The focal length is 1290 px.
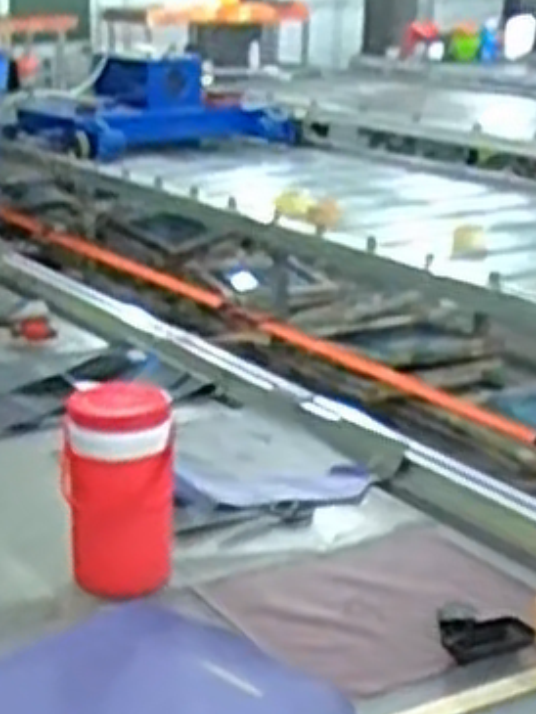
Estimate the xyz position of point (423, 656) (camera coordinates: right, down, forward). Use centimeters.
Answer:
(18.3, 35.5, 153.0)

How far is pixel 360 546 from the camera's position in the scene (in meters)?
1.846

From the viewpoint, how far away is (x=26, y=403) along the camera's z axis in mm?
2439

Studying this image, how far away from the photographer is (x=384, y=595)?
165.9 cm

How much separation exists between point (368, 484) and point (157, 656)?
656 millimetres

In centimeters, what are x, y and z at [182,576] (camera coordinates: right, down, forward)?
(-11.5, 29.9, 173.7)

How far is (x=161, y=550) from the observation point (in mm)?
1665

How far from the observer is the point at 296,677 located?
1.449 meters

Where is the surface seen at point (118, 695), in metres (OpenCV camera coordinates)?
(-0.161, 0.369, 1.371)

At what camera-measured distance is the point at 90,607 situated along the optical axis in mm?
1612

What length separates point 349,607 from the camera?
1.624m

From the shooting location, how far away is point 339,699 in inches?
56.05

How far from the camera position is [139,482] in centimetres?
164.0

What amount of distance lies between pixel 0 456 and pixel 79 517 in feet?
1.742
